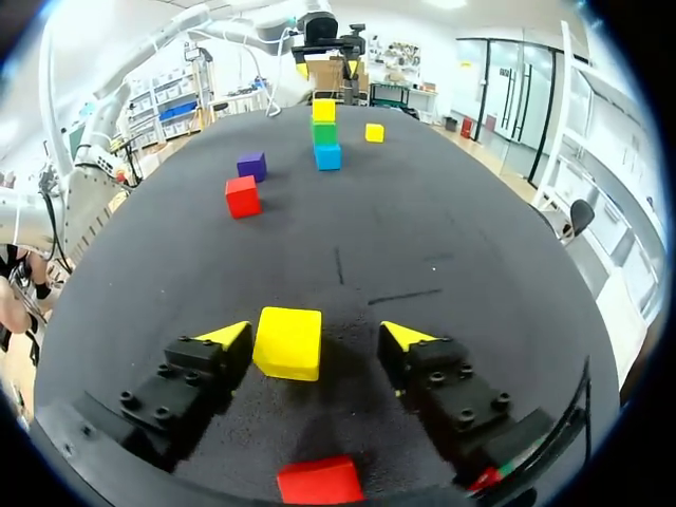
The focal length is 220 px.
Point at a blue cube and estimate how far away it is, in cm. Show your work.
Pixel: (327, 153)
Opposite edges: (315, 158), (341, 157)
Size in the image = √((341 - 315)² + (158 - 157)²) = 26 px
Physical size ≈ 3.3 cm
Distance from the camera = focal length · physical size / size in the image = 220 · 3.3 / 26 = 27.9 cm
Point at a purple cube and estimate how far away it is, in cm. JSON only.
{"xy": [249, 164], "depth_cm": 24.8}
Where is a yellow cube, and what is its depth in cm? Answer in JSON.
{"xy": [289, 333], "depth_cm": 9.2}
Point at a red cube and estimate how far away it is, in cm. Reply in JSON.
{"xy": [243, 200], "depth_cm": 20.0}
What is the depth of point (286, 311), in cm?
10.2
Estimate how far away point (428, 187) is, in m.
0.256
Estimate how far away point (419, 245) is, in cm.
18.1
